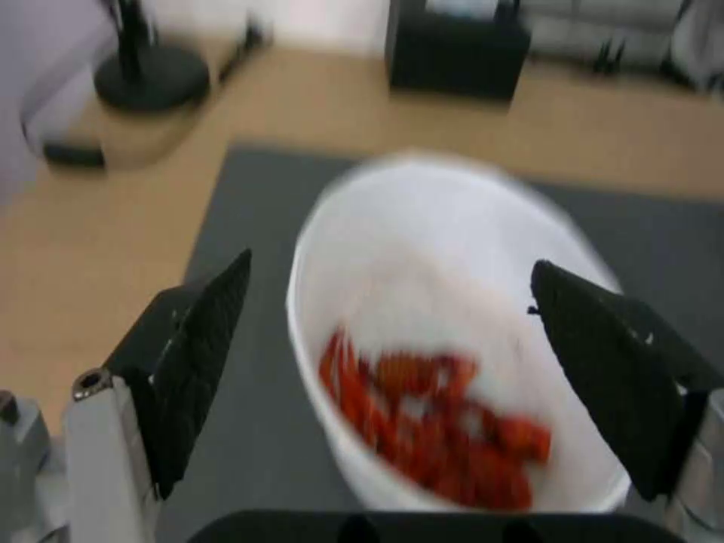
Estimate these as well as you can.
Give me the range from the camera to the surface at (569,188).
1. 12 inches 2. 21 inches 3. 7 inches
2
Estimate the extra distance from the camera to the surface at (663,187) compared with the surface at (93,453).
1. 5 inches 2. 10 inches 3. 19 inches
3
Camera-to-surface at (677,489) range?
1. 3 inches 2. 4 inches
1
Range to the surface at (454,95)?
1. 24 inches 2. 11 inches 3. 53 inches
1
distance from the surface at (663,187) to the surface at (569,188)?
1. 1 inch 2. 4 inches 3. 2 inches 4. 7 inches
4
